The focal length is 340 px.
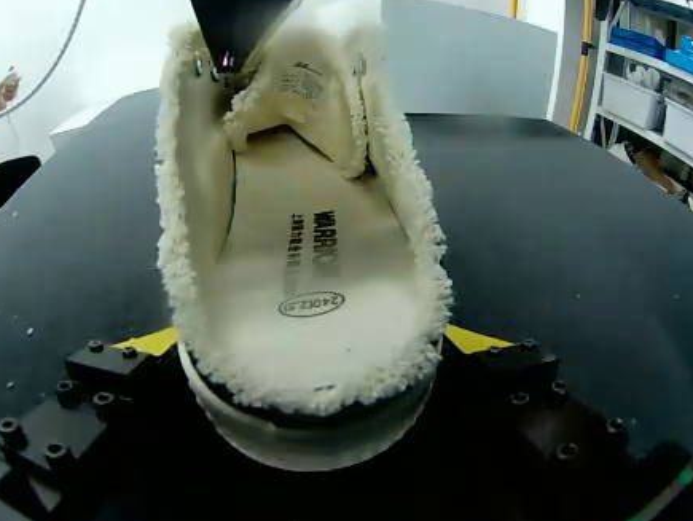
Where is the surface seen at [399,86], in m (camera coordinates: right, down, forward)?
(0.063, -0.194, 0.338)

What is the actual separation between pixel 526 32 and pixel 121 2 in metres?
1.498

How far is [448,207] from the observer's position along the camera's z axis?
0.652ft

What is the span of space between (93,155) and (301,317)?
32.1cm

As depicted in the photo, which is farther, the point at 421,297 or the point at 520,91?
the point at 520,91

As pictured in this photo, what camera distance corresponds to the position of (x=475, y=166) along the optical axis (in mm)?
252

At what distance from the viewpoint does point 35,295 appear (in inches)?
4.45

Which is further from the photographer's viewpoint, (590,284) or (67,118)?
(67,118)

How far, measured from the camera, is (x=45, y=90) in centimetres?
92.7

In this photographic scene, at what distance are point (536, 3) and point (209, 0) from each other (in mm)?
2294

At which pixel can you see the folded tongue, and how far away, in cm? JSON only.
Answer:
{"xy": [297, 94], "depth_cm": 13.3}

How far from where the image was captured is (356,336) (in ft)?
0.243

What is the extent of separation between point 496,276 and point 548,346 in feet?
0.150

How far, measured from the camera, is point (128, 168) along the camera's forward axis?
22.9cm

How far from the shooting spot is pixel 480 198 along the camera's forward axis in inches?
8.25

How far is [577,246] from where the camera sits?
171 mm

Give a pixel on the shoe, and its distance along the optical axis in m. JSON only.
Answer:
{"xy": [305, 262], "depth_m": 0.111}

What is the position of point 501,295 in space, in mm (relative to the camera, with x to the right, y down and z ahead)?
(70, 18, 141)

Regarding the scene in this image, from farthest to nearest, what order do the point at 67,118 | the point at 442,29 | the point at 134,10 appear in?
1. the point at 67,118
2. the point at 134,10
3. the point at 442,29
